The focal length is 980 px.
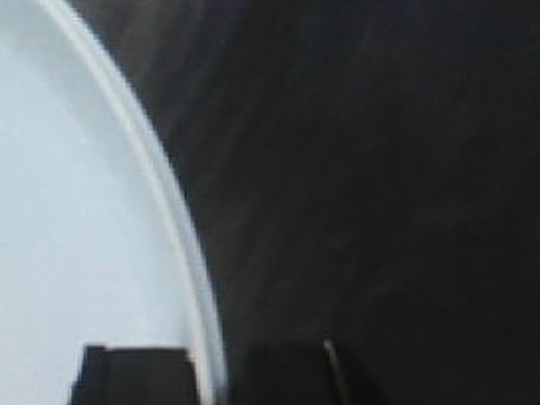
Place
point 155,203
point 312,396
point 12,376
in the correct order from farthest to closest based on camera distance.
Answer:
point 12,376 > point 155,203 > point 312,396

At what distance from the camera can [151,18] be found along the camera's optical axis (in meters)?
0.33

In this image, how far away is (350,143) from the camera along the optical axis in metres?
0.31

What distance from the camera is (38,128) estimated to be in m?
0.15

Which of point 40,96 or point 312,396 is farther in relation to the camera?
point 40,96

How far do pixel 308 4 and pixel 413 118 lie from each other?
0.181 feet

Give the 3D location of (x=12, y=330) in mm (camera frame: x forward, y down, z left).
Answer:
(155, 20, 41)

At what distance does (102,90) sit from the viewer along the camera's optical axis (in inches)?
5.31

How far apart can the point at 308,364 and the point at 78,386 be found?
0.082 ft

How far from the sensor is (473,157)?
0.31 metres

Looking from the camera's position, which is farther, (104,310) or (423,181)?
(423,181)

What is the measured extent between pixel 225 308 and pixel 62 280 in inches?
5.17

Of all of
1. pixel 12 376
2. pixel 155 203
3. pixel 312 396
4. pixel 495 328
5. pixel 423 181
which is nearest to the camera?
pixel 312 396

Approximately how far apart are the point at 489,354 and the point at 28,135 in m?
0.17

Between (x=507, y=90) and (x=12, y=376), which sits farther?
(x=507, y=90)

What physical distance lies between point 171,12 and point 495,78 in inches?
4.26

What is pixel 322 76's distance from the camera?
12.52 inches

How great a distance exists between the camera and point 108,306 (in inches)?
5.94

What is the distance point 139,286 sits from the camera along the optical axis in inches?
5.62

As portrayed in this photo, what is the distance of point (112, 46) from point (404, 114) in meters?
0.10

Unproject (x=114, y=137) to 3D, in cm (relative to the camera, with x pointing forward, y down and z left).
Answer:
(13.9, -0.9, 2.2)

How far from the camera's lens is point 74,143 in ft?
0.48

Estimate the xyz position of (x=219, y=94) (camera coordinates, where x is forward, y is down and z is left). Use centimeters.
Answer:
(31.4, -3.5, 1.6)
